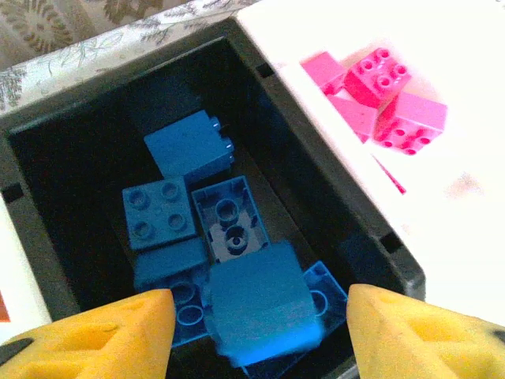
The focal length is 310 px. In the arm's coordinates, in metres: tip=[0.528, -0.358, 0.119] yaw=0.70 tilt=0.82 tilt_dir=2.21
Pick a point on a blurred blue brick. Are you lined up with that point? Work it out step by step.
Blurred blue brick: at (256, 303)
Spot straight below the gripper: (256, 303)
Error right in the image ≈ 0.000 m
Error up in the image ≈ 0.000 m
Image right, in the arm's axes = (cos(yaw), sin(yaw)) = (cos(0.70), sin(0.70)) = (0.765, 0.644)
Image up, in the arm's axes = (-sin(yaw), cos(yaw)) = (-0.644, 0.765)
Move = error right * image right + error up * image up = 0.000 * (0.765, 0.644) + 0.000 * (-0.644, 0.765) = (0.000, 0.000) m
Target = tip + move = (0.528, -0.358) + (0.000, 0.000) = (0.528, -0.358) m
Distance to move = sqrt(0.000^2 + 0.000^2) = 0.000 m
Lined up (within 0.02 m)? 0.000 < 0.02, so yes
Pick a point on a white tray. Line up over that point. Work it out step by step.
White tray: at (473, 190)
Spot straight below the gripper: (256, 303)
Error right in the image ≈ 0.150 m
Error up in the image ≈ 0.069 m
Image right, in the arm's axes = (cos(yaw), sin(yaw)) = (cos(0.70), sin(0.70)) = (0.765, 0.644)
Image up, in the arm's axes = (-sin(yaw), cos(yaw)) = (-0.644, 0.765)
Move = error right * image right + error up * image up = 0.150 * (0.765, 0.644) + 0.069 * (-0.644, 0.765) = (0.070, 0.149) m
Target = tip + move = (0.528, -0.358) + (0.070, 0.149) = (0.598, -0.209) m
Distance to move = sqrt(0.070^2 + 0.149^2) = 0.165 m
Already lined up (within 0.02 m)? 0.165 >= 0.02, so no
